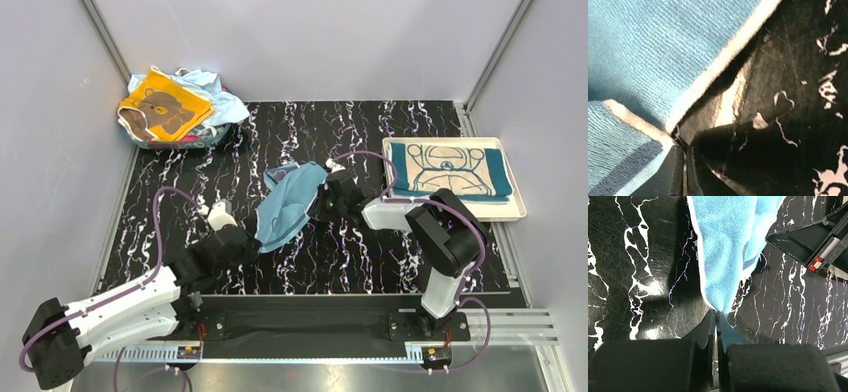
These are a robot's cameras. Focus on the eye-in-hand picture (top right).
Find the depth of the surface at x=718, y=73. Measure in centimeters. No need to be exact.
About 14 cm from the camera.

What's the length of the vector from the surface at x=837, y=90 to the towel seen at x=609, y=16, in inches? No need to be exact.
Close to 4 in.

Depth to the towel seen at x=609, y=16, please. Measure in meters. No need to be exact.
Close to 0.15 m.

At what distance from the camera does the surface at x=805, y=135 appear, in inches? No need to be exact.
It's 5 in away.

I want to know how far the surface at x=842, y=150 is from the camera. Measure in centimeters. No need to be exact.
Close to 13 cm.

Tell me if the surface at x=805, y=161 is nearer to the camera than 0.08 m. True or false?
false

